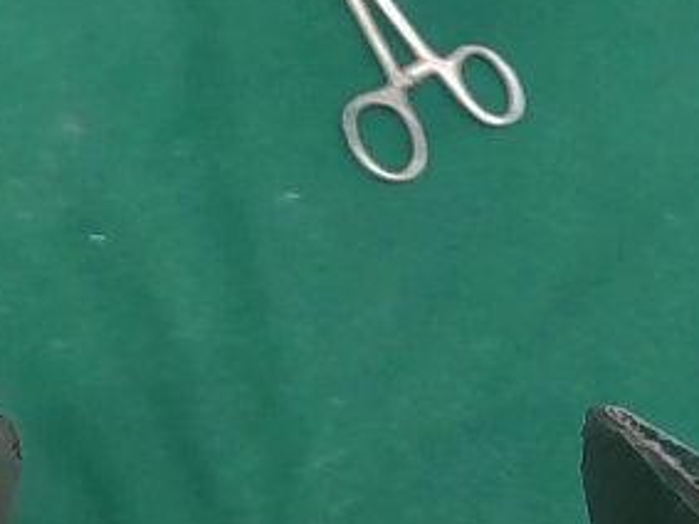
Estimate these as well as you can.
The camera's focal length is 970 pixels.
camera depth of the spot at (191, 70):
27.4 cm.
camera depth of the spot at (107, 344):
24.3 cm.
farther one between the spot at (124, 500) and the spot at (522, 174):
The spot at (522, 174).
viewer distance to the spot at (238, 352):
25.6 cm.
